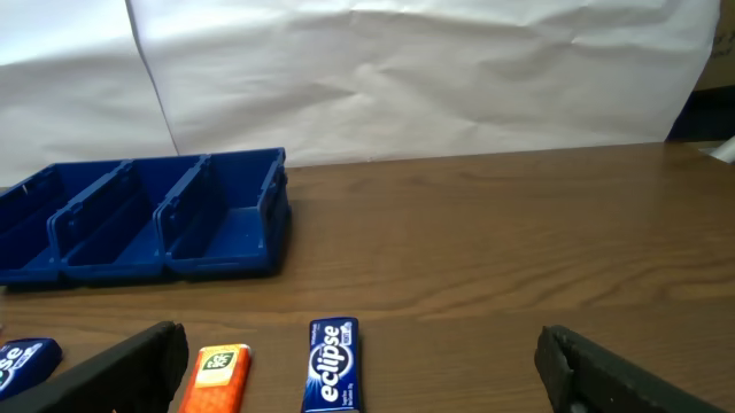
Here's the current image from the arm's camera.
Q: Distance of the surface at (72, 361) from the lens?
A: 30.5 cm
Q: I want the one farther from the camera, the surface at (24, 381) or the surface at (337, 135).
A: the surface at (337, 135)
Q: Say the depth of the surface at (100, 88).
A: 54.4 cm
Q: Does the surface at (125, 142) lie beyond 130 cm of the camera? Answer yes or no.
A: no
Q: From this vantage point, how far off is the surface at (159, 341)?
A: 8.5 cm
